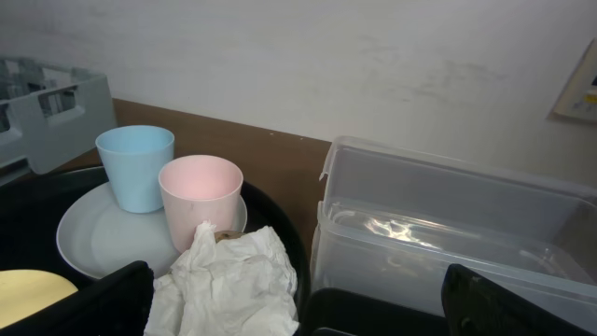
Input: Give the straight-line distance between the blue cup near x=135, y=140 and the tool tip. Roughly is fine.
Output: ~13in.
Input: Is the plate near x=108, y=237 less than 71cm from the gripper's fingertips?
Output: Yes.
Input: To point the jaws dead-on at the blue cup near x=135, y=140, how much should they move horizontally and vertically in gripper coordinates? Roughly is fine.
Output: 8in left, 2in down.
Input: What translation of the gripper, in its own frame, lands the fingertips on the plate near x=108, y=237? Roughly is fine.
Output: 8in left, 5in down, 7in forward.
